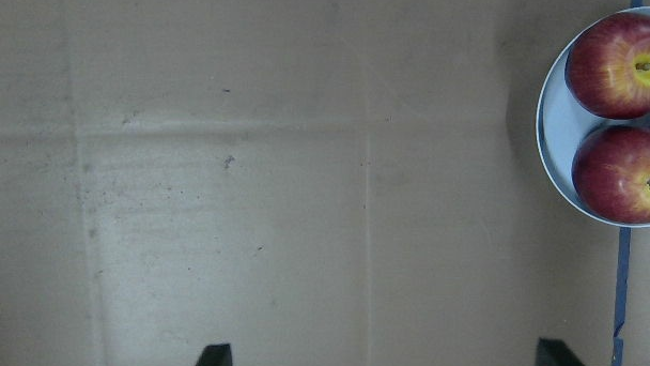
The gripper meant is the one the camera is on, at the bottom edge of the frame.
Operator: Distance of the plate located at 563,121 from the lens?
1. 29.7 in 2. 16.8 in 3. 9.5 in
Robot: 2.
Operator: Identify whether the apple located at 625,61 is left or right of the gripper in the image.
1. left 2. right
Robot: 2.
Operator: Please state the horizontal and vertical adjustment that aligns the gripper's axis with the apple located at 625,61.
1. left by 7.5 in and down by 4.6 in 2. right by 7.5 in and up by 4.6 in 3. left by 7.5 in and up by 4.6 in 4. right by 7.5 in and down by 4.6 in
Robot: 2.
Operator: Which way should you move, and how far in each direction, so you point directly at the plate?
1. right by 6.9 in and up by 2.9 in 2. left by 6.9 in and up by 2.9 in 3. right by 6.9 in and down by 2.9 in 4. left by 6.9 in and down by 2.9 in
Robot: 1.
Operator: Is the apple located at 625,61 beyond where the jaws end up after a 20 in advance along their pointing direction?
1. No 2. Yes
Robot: 1.
